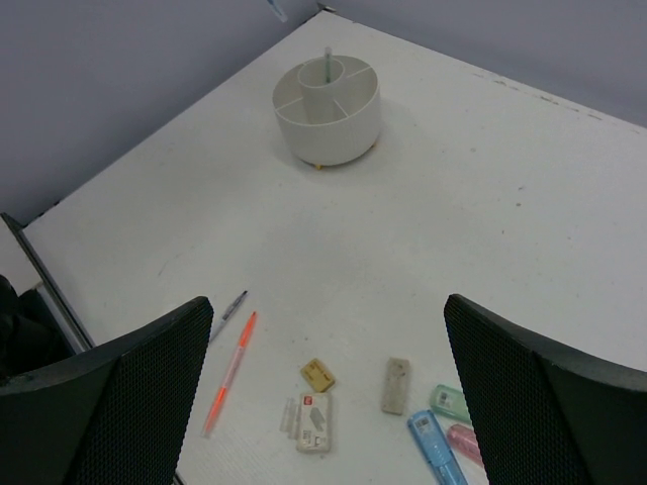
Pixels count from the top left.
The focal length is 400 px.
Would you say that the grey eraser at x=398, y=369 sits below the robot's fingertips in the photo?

yes

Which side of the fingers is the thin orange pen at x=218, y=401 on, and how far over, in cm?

left 12.1 centimetres

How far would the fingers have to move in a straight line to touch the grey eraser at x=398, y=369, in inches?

around 11.4 inches

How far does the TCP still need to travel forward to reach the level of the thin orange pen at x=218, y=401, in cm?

around 6.5 centimetres

